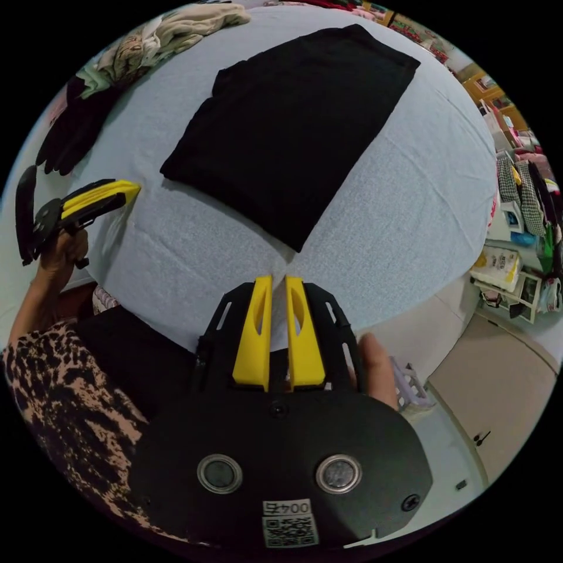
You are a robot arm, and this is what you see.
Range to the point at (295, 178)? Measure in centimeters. about 16.6 centimetres
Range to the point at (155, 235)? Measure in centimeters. about 20.4 centimetres
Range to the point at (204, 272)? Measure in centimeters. about 21.5 centimetres
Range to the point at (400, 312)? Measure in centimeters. about 21.0 centimetres
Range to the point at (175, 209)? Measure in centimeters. about 19.3 centimetres
